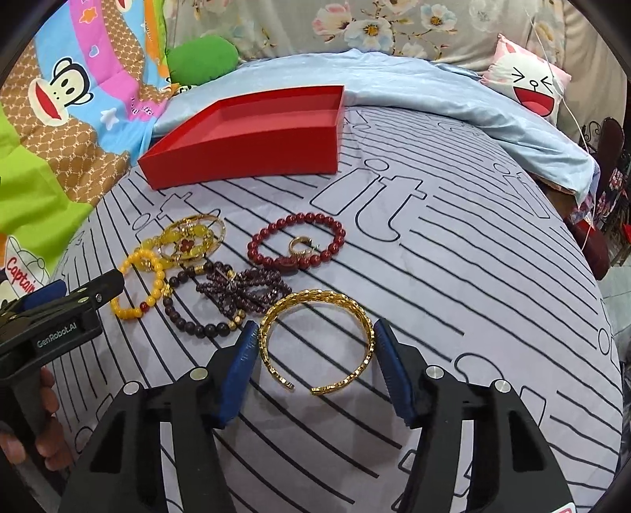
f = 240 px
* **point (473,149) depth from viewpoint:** 10.2in
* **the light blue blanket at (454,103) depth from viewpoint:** 13.1in
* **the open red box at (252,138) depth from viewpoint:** 7.8in
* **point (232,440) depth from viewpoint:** 3.8in
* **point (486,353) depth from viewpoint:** 4.4in
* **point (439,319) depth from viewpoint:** 5.1in
